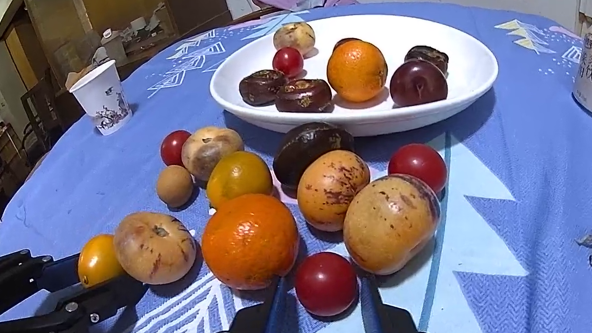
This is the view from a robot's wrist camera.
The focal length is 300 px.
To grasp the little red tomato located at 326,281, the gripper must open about 1 in.
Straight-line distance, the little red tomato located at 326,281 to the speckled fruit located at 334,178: 2 in.
